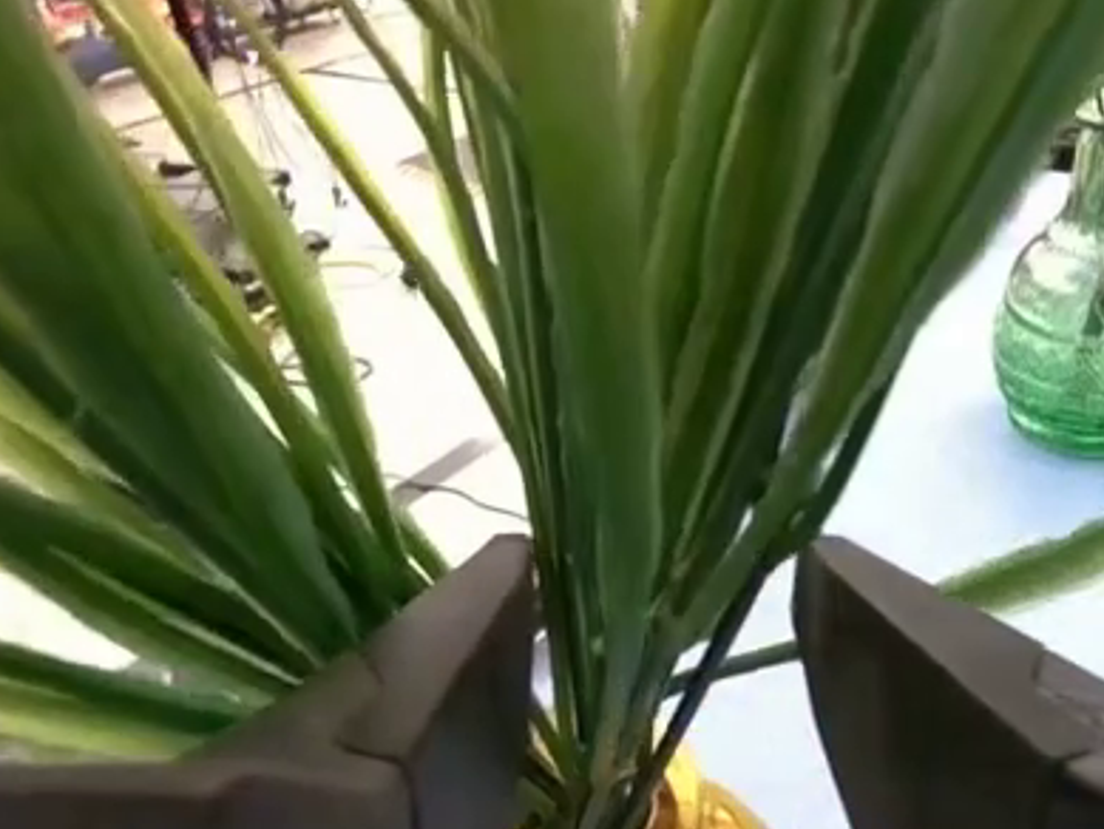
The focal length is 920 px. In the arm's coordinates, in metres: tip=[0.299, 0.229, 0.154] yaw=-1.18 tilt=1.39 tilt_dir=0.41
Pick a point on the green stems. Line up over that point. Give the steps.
Green stems: pixel (591, 404)
Spot straight below the gripper: (669, 572)
Gap right in the image ~ -0.006 m
Gap up in the image ~ -0.007 m (as if seen from straight overhead; perspective puts the point's pixel above the landing spot)
Image right, in the arm's axes = (cos(yaw), sin(yaw)) = (cos(-1.18), sin(-1.18)) = (0.381, -0.925)
Image up, in the arm's axes = (-sin(yaw), cos(yaw)) = (0.925, 0.381)
Move = gap right * image right + gap up * image up = -0.006 * (0.381, -0.925) + (-0.007) * (0.925, 0.381) = (-0.009, 0.003) m
Target = tip + move = (0.299, 0.229) + (-0.009, 0.003) = (0.290, 0.232) m
Distance to move = sqrt((-0.009)**2 + 0.003**2) = 0.009 m
Lined up before moving (within 0.02 m)? 0.009 < 0.02, so yes
